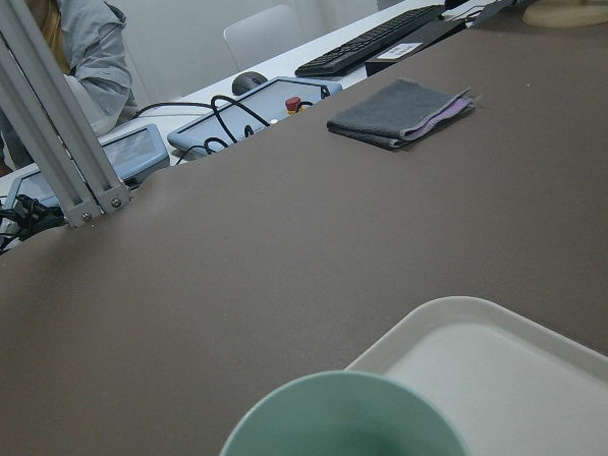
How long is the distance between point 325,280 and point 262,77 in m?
0.881

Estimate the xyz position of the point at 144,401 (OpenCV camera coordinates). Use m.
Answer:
(-0.097, 0.106, 0.288)

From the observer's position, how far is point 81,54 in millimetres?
1131

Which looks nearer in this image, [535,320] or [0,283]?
[535,320]

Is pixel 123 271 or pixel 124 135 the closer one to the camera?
pixel 123 271

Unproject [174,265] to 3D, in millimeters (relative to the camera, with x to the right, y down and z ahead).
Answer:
(-110, 32, 403)

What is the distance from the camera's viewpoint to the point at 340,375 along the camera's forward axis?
0.604 ft

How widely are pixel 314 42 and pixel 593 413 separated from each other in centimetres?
131.2

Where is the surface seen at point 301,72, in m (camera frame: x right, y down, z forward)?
(-0.005, -0.359, 1.099)

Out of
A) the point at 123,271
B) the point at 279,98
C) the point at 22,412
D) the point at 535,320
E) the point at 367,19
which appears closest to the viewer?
the point at 535,320

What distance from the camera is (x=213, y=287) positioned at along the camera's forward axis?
14.34 inches

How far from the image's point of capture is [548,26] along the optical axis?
2.174 ft

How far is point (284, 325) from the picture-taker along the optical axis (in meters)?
0.311

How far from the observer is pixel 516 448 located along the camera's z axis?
209 mm

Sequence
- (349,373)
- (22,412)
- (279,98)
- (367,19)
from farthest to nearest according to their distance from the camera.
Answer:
(367,19)
(279,98)
(22,412)
(349,373)

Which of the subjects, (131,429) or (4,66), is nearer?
(131,429)

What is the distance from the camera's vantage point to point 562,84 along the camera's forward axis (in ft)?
1.640

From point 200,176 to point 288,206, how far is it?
6.02 inches

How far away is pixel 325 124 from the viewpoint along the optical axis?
575 millimetres

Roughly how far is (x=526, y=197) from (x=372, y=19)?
4.029 feet

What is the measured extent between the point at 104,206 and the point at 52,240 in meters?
0.063

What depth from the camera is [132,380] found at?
0.304 m

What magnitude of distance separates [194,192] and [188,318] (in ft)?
0.658
